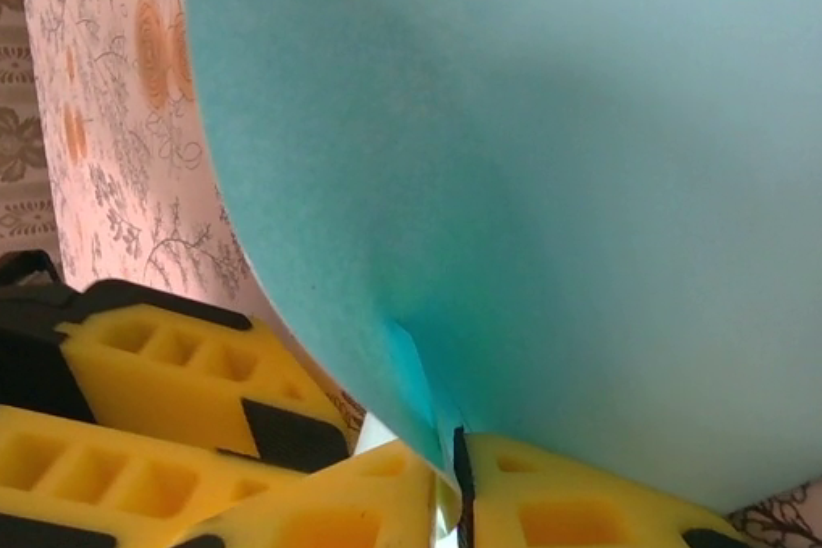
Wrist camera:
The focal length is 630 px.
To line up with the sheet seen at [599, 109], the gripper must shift right.
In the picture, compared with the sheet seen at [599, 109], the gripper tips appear lower.
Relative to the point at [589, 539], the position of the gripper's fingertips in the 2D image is higher.
